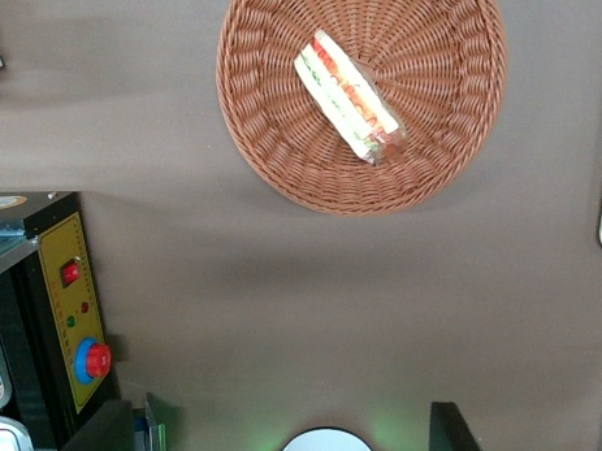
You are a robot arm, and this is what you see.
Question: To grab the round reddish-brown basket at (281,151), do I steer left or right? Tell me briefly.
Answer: Left, I think.

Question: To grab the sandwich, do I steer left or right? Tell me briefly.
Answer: Right, I think.

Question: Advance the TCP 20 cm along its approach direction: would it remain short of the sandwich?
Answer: Yep

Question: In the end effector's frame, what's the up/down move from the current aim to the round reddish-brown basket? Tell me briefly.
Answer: Go 9.3 cm up.

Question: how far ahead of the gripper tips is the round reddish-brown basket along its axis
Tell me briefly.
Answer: About 43.3 cm along the axis.

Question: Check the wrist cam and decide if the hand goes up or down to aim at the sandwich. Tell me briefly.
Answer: The answer is up.

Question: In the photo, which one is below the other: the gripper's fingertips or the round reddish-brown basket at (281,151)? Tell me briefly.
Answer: In the photo, the gripper's fingertips are below the round reddish-brown basket at (281,151).

